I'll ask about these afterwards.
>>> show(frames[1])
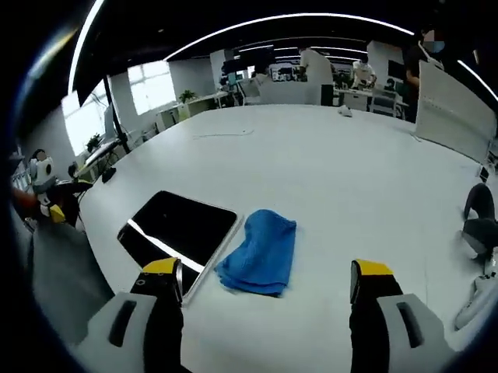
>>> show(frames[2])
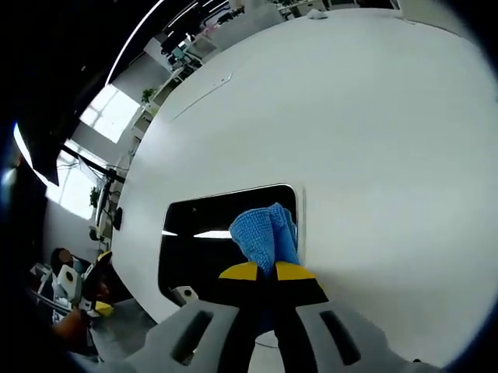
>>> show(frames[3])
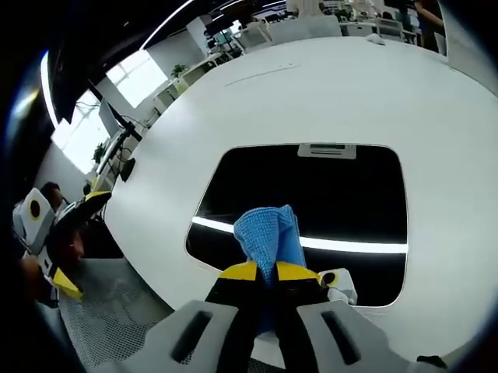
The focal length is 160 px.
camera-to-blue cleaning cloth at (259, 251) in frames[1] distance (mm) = 172
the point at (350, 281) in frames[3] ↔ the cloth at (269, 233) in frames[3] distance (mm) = 77
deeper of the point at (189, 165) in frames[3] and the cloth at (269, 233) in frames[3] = point at (189, 165) in frames[3]
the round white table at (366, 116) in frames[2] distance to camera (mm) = 138
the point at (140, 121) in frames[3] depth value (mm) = 3390
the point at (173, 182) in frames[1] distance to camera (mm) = 361
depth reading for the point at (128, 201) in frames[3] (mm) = 331
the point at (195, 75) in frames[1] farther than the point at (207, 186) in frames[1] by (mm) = 3967
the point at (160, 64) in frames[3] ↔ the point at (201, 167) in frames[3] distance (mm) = 5341
